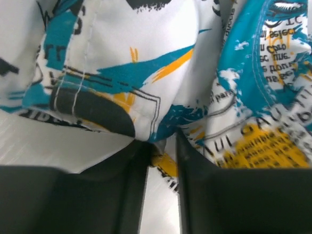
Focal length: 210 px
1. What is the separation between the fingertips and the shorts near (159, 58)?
~6.4 centimeters
